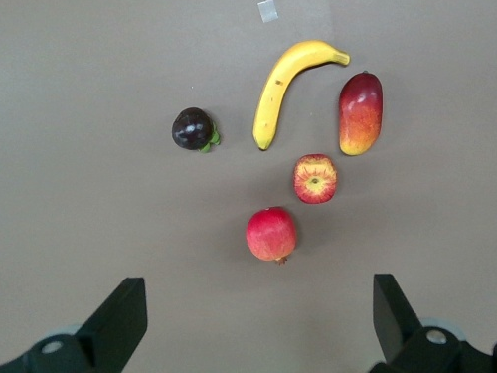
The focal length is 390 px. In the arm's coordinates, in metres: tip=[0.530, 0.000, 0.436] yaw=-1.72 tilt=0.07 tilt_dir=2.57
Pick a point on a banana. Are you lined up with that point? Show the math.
Banana: at (284, 84)
Going straight down, the gripper lands at: (287, 135)
Offset right in the image ≈ -0.003 m
Offset up in the image ≈ 0.079 m
Image right, in the arm's axes = (cos(yaw), sin(yaw)) = (cos(-1.72), sin(-1.72)) = (-0.149, -0.989)
Image up, in the arm's axes = (-sin(yaw), cos(yaw)) = (0.989, -0.149)
Move = offset right * image right + offset up * image up = -0.003 * (-0.149, -0.989) + 0.079 * (0.989, -0.149) = (0.079, -0.009) m
New position = tip + move = (0.530, 0.000) + (0.079, -0.009) = (0.609, -0.009) m
Length of the move = sqrt(0.079^2 + (-0.009)^2) = 0.080 m
Lined up (within 0.02 m)? 0.080 >= 0.02, so no
